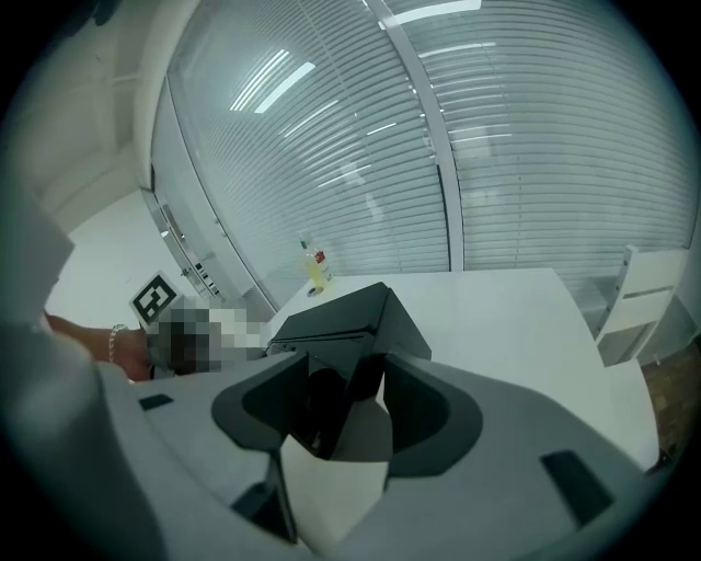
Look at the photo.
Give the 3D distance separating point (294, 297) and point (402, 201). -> Best guess: 18.7 in.
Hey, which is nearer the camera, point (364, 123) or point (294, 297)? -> Point (364, 123) is nearer the lens.
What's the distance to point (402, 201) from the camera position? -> Depth: 15.8 in.
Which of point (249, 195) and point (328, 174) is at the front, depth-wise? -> Point (328, 174), it seems.
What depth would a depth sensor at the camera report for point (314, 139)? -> Point (314, 139) sits about 15.1 in away.
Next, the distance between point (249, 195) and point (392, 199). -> 23.5 in or so.
